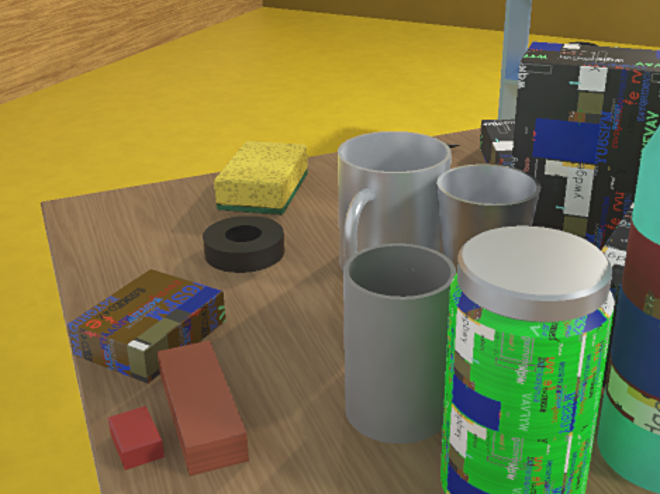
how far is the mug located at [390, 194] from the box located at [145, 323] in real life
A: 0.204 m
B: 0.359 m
A
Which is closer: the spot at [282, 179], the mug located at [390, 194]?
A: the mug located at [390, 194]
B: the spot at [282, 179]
A
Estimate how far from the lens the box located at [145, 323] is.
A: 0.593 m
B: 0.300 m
A
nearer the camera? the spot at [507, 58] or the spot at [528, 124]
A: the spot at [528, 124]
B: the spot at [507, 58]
A
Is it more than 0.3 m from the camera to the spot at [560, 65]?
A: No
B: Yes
B
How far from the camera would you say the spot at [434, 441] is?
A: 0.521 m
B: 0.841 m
A
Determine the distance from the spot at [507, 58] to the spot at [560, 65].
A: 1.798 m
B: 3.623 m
A
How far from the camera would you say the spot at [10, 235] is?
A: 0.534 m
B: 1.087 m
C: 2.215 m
C
